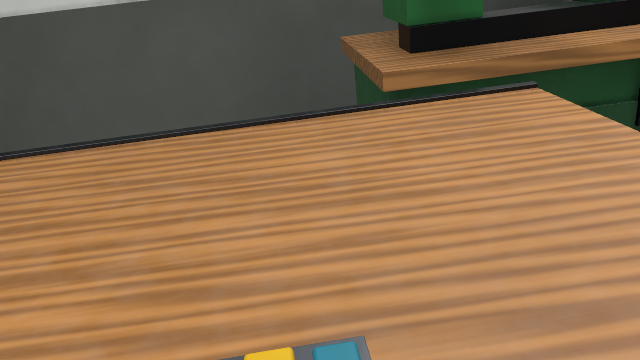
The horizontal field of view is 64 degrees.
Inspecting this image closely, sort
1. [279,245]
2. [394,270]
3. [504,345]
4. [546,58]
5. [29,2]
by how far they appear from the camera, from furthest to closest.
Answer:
[29,2]
[546,58]
[279,245]
[394,270]
[504,345]

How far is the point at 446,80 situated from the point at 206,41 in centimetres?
184.5

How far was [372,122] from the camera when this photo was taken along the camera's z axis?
4.022 feet

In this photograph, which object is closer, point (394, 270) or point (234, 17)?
point (394, 270)

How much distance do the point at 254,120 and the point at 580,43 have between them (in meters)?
1.250

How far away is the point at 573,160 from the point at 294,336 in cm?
62.5

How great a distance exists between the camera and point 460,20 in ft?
6.380

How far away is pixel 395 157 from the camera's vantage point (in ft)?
3.296

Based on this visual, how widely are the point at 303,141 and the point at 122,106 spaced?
2.423m

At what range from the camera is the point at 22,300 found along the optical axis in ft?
2.225

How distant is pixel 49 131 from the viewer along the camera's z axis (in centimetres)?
322.2

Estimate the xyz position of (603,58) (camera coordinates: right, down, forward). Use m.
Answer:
(1.000, -0.429, 1.799)

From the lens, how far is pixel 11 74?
3.065m

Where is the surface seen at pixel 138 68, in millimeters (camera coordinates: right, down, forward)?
(-1117, -686, 3140)

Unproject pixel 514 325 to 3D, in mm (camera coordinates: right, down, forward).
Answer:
(205, 153, 537)

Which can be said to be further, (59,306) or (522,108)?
(522,108)

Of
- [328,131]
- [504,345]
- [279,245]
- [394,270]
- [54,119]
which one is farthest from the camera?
[54,119]

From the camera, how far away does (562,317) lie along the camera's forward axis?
1.774 feet

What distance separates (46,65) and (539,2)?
10.164 ft

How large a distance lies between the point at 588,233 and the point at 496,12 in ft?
5.217

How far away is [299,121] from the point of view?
1296 mm

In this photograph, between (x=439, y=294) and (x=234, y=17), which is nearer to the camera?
(x=439, y=294)

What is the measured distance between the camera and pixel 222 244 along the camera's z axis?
760 millimetres
